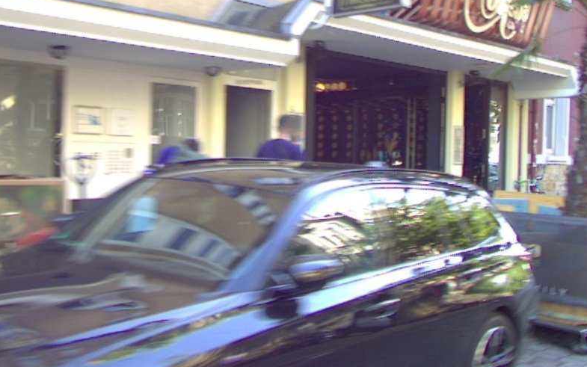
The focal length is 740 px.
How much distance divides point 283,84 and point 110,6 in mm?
4531

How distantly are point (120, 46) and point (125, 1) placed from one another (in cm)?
79

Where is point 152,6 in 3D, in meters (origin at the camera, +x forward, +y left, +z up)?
(7.22, 1.39, 1.69)

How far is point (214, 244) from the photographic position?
4.68 m

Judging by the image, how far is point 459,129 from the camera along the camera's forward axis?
49.2ft

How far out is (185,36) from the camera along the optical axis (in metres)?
7.71

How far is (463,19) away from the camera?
12178 mm

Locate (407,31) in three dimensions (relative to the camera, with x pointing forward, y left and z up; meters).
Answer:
(11.18, -1.57, 2.10)

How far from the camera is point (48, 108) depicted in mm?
9529

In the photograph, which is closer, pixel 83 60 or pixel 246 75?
pixel 83 60

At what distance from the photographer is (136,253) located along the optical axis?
4.38m

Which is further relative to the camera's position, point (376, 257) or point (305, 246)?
point (376, 257)

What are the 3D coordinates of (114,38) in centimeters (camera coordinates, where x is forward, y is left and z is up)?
(714, 177, 139)

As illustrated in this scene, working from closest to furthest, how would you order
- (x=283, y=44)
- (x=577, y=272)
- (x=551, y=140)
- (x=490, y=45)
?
(x=577, y=272)
(x=283, y=44)
(x=490, y=45)
(x=551, y=140)

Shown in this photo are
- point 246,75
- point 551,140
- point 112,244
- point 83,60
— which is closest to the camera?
point 112,244

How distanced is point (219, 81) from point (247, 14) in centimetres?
91

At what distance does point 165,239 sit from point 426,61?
10.4 meters

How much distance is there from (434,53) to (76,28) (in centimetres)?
774

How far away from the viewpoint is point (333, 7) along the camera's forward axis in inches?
366

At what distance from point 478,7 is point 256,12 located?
5.76 m

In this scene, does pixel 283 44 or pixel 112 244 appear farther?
pixel 283 44

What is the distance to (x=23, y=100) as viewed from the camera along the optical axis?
30.2ft

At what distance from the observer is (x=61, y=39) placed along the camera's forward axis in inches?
278
